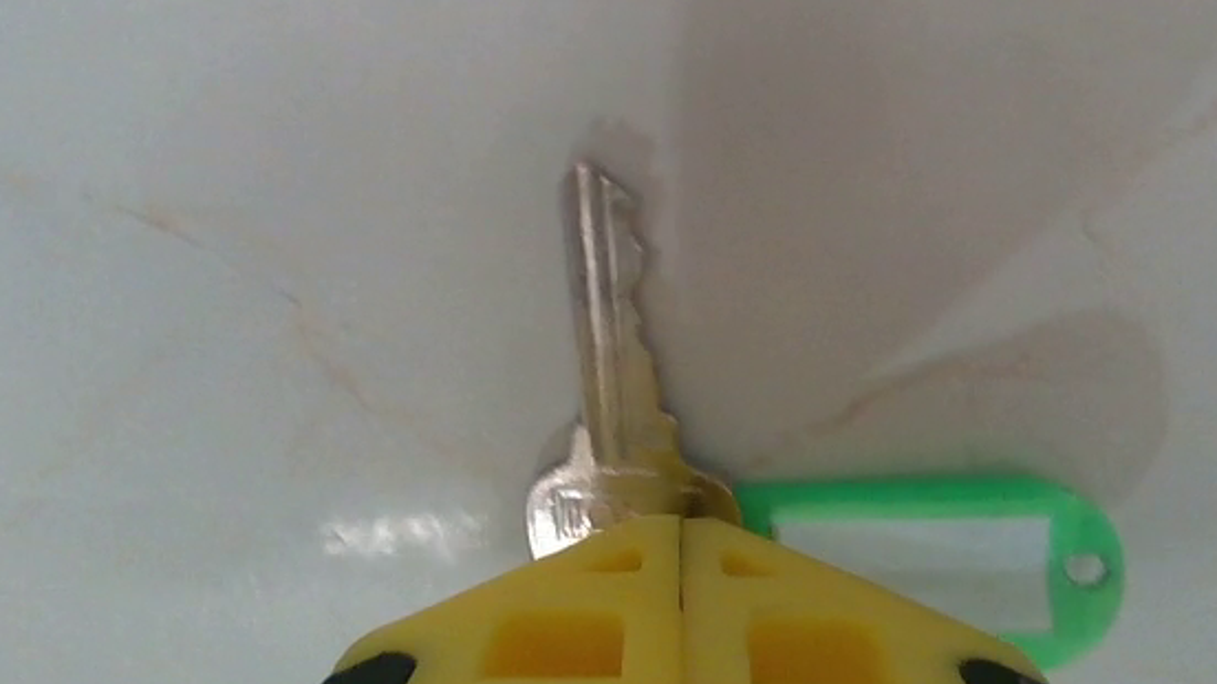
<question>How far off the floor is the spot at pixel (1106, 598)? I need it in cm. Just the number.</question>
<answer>0.0</answer>
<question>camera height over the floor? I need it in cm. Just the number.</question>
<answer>9.0</answer>
